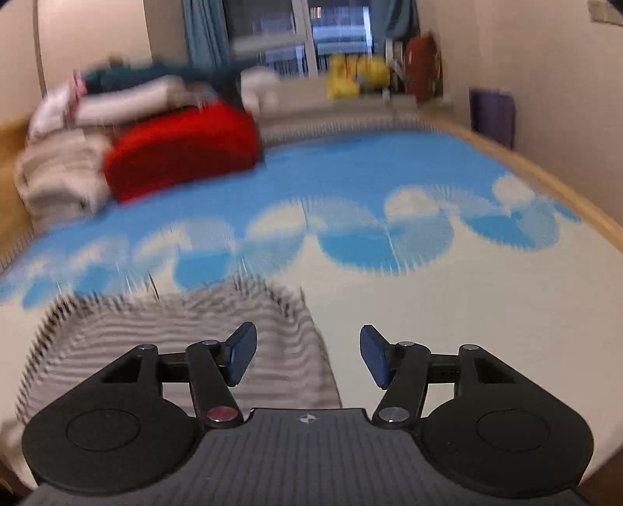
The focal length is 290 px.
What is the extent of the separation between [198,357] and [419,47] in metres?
1.59

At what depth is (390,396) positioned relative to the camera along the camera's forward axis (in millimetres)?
64

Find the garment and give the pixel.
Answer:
(175, 343)

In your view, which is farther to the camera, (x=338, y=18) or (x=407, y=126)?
(x=338, y=18)

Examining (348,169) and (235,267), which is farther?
(348,169)

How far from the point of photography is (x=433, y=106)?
1259 millimetres

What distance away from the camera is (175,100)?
0.87 m

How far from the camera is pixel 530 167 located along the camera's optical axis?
65.1 centimetres

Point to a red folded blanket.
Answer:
(179, 152)

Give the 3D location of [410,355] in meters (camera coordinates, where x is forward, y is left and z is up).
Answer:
(0.085, -0.032, -0.030)

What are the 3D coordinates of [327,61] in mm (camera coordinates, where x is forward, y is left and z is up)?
(1847, -147, 1514)

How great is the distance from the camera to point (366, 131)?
3.984ft

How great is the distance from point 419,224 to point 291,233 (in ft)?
0.86

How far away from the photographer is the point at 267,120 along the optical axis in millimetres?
1321

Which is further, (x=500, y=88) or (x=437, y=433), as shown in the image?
(x=500, y=88)

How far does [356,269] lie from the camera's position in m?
0.48

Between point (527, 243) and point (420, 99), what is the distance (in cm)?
112.2

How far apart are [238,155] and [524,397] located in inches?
38.87

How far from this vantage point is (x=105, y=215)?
920 mm
